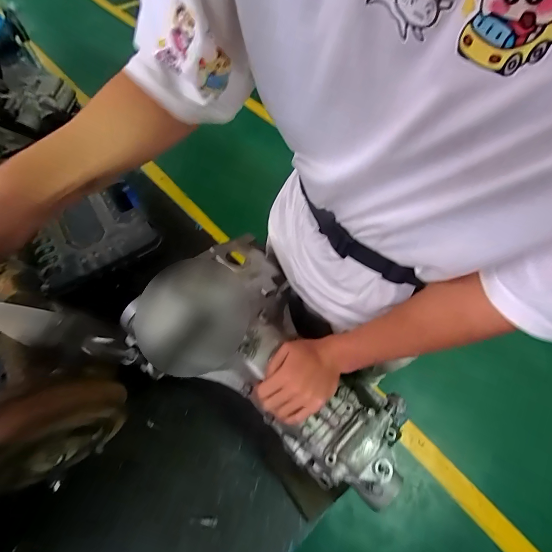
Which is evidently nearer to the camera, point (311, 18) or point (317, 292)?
point (311, 18)

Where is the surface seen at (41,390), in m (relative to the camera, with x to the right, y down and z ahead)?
(-0.326, 0.159, 0.442)

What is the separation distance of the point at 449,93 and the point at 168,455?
67.0cm

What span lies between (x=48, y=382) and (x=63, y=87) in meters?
1.088

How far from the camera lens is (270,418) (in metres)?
0.482

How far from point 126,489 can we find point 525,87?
0.740 meters

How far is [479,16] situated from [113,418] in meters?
0.631

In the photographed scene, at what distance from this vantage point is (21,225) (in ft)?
0.784

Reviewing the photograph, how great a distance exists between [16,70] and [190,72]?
171.5 cm

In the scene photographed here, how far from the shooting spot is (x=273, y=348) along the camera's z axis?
0.489 meters

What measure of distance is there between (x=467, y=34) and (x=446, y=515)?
1448 mm

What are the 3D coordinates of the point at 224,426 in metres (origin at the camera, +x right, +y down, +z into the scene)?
(-0.100, 0.291, 0.614)

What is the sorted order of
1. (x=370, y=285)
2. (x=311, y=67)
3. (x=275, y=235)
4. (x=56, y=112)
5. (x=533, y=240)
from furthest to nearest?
(x=56, y=112) > (x=275, y=235) > (x=370, y=285) > (x=311, y=67) > (x=533, y=240)

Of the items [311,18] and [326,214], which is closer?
[311,18]

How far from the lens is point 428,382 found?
1.309m

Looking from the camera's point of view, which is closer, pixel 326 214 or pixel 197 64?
pixel 197 64

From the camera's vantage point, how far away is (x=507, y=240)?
233 mm

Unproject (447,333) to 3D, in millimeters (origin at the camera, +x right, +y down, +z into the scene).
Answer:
(171, 57, 317)

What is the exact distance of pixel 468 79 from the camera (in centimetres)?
17.6

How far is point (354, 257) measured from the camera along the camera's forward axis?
1.365 feet

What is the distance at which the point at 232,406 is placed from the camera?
0.629 meters

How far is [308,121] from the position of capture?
0.982ft

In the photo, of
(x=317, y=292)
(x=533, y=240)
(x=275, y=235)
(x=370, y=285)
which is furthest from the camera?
(x=275, y=235)
